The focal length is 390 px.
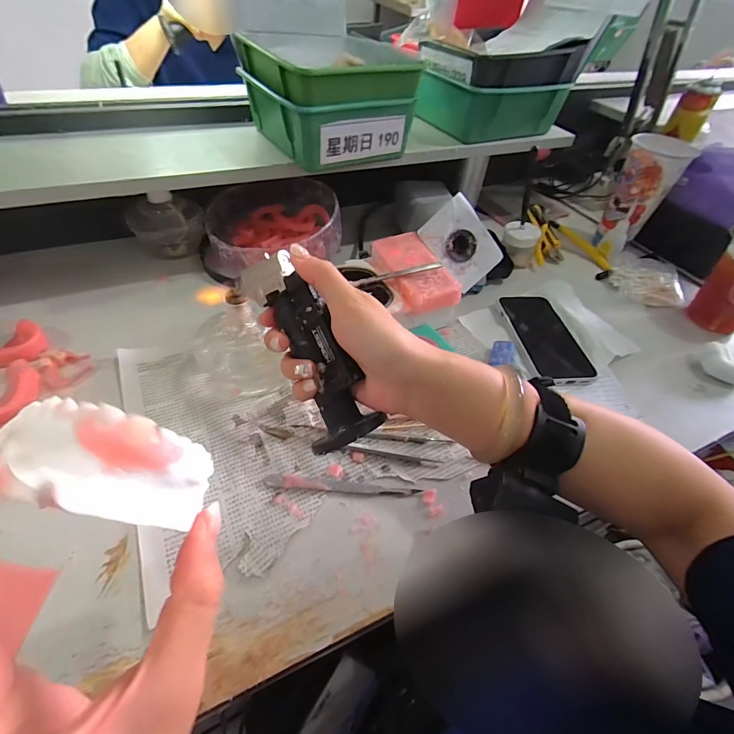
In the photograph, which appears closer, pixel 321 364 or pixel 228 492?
pixel 321 364

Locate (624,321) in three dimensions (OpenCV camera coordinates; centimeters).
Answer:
(37.5, -6.6, 56.3)

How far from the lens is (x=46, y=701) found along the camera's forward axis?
0.457ft

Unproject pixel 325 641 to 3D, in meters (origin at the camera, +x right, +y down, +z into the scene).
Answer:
(-0.028, 0.186, 0.262)

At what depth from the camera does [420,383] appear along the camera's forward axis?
0.830ft

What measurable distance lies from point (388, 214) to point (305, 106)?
277 mm

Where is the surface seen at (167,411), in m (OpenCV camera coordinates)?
(-0.190, 0.042, 0.368)

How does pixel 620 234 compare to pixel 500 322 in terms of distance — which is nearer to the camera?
pixel 500 322

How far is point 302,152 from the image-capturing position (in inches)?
16.83

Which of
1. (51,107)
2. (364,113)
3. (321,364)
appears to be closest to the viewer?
(321,364)

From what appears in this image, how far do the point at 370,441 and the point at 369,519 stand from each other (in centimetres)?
7.4

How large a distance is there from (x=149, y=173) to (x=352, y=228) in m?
0.32

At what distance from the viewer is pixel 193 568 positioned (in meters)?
0.14

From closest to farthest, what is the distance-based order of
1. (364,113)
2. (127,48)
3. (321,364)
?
(321,364) < (364,113) < (127,48)

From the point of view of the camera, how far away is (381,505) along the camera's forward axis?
1.077ft

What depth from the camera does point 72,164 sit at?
1.343 feet

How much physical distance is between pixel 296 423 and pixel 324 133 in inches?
12.06

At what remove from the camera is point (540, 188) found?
829 mm

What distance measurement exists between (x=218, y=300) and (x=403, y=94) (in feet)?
1.02

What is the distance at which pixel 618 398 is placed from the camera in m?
0.43

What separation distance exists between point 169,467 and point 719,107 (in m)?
1.14

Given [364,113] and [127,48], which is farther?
[127,48]

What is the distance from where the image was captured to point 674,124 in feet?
2.35
